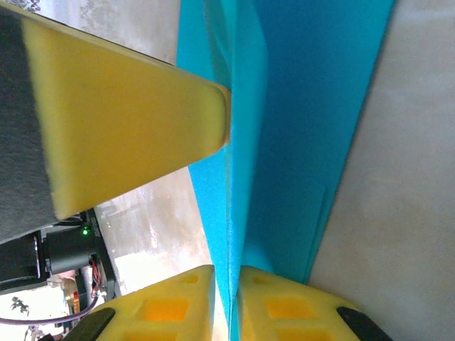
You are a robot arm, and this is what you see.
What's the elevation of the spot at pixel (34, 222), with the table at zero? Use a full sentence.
The spot at pixel (34, 222) is 2.5 in above the table.
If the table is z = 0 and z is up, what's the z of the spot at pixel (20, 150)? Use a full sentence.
Relative to the table, the height of the spot at pixel (20, 150) is 2.5 in.
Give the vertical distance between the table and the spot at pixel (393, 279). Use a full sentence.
Relative to the table, the height of the spot at pixel (393, 279) is 0.0 in.
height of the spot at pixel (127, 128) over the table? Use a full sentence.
Measured up from the table, the spot at pixel (127, 128) is at 1.8 in.
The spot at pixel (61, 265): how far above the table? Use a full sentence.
Relative to the table, the height of the spot at pixel (61, 265) is 2.2 in.
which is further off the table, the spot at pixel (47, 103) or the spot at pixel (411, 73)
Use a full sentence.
Of the spot at pixel (47, 103) and the spot at pixel (411, 73), the spot at pixel (47, 103) is higher.
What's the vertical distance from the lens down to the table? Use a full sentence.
The lens's height over the table is 2.4 in.
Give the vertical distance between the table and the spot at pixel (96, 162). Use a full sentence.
The spot at pixel (96, 162) is 2.0 in above the table.
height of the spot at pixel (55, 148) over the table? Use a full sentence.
Measured up from the table, the spot at pixel (55, 148) is at 2.3 in.
